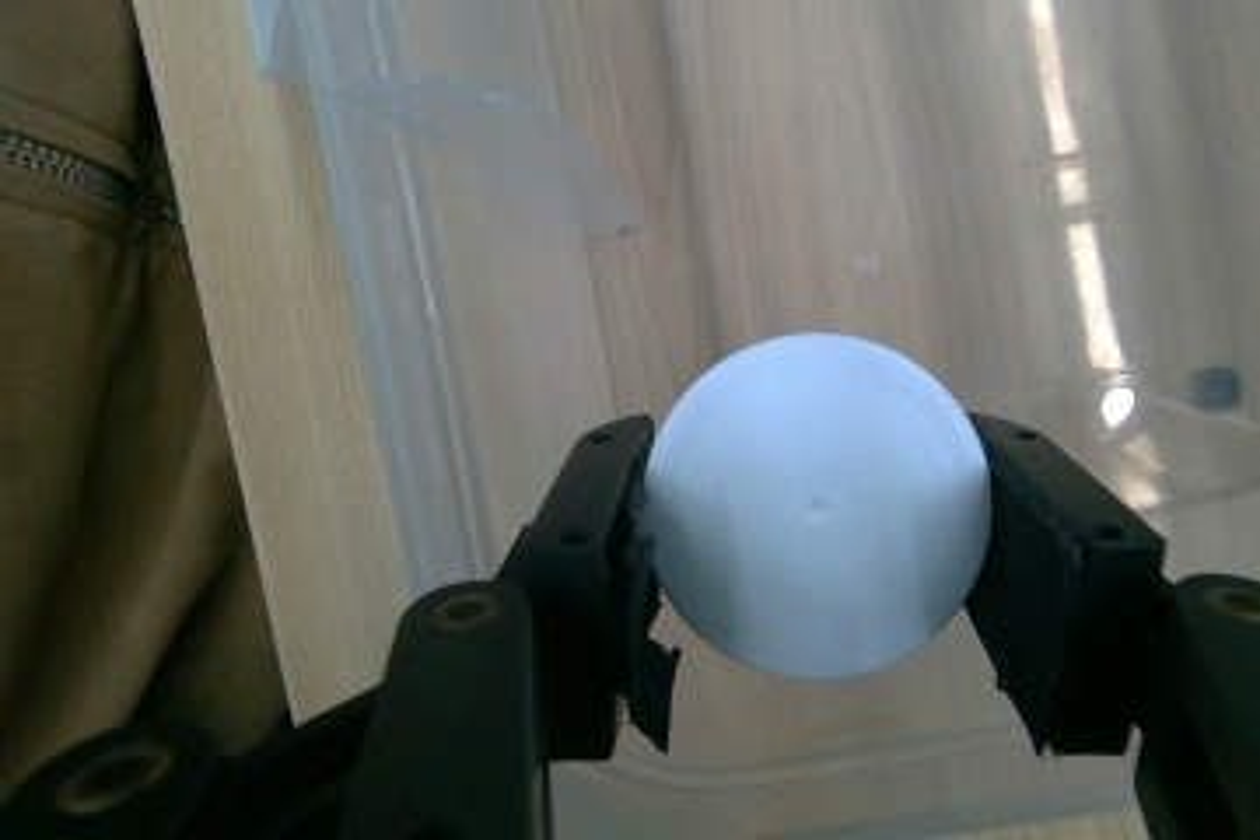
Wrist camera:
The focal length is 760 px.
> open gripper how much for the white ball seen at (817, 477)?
3.9 cm
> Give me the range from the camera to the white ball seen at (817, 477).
8.4 cm
